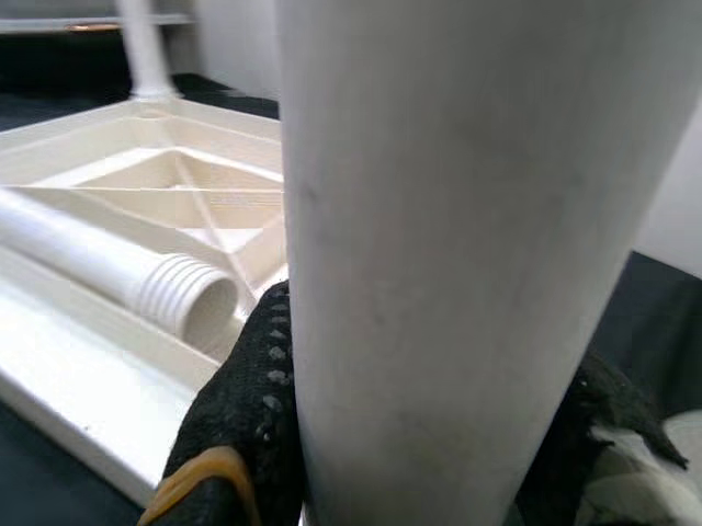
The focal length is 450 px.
Input: Please report the distance between the lens and point (649, 312). In inches, please. Tell me briefly.
Output: Measured from the camera, point (649, 312) is 11.4 in away.
Input: Please report the distance between the lens and the white leg at (438, 251). In inches, please. Tell me briefly.
Output: Measured from the camera, the white leg at (438, 251) is 1.9 in away.
Input: Please report the distance between the lens and point (230, 364). In inches, please. Tell me briefly.
Output: Measured from the camera, point (230, 364) is 2.6 in away.
